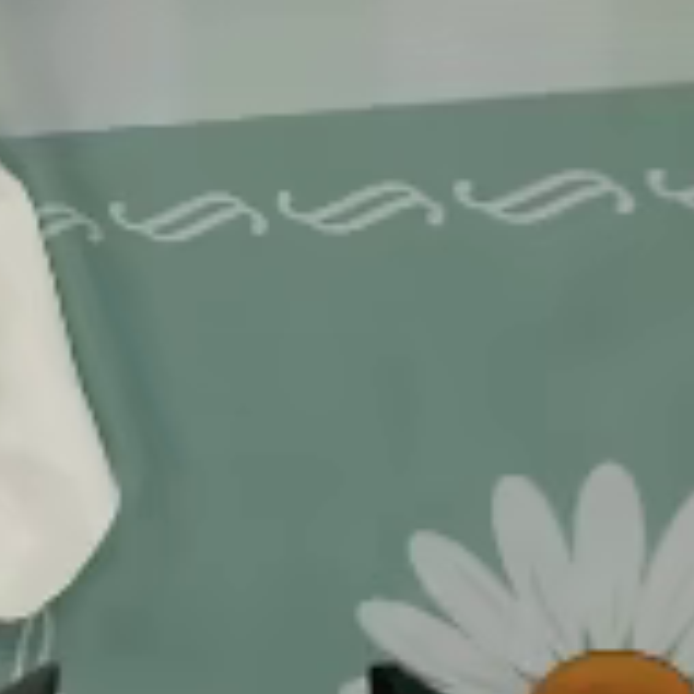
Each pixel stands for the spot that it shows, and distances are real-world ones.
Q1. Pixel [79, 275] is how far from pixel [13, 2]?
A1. 5.7 cm

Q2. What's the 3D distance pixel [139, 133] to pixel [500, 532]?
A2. 11.3 cm

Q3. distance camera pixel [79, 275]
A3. 26.9 cm

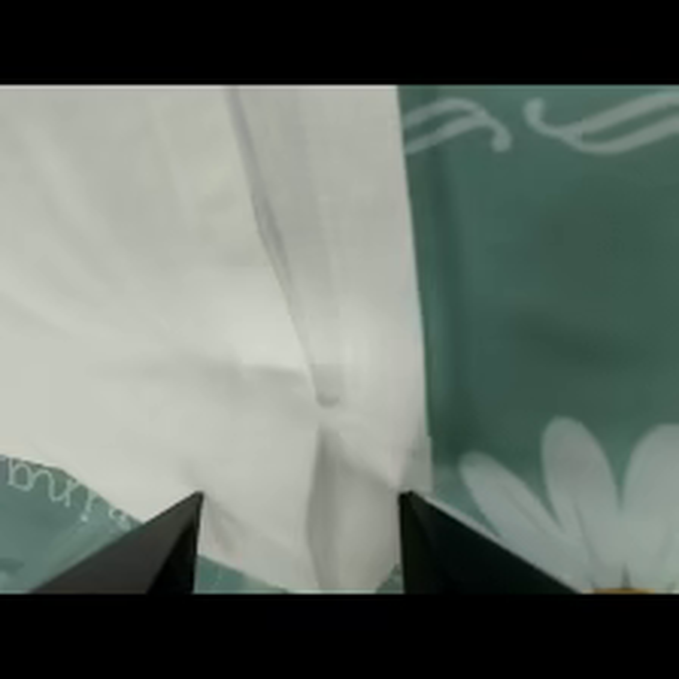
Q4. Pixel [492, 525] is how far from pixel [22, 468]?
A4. 18.0 cm

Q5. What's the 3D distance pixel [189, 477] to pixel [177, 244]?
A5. 7.7 cm

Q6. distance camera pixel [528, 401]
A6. 14.5 cm

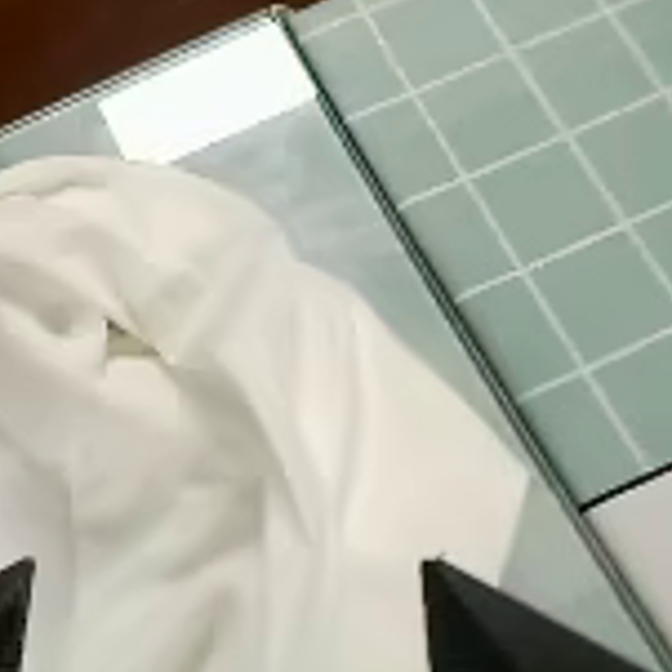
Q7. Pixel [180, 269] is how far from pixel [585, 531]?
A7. 19.9 cm

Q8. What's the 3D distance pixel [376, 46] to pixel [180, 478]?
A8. 23.3 cm

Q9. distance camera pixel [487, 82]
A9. 49.9 cm

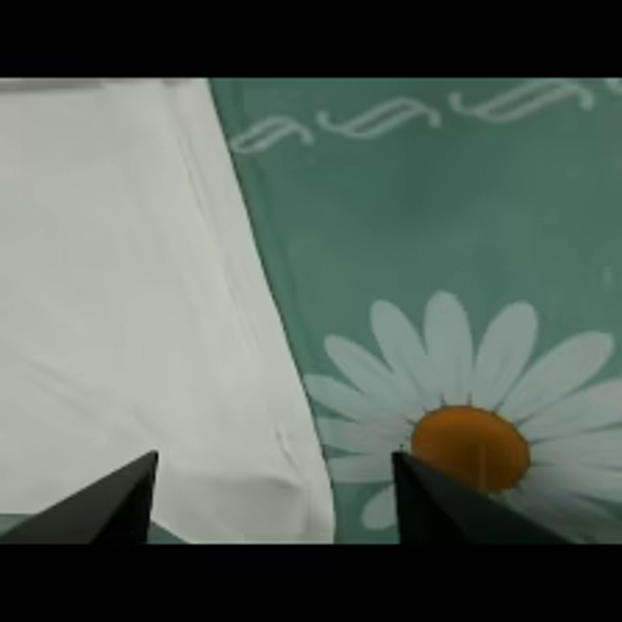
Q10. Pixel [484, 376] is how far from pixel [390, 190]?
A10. 6.7 cm

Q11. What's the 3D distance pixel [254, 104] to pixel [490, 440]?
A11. 13.0 cm

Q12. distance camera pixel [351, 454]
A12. 24.3 cm

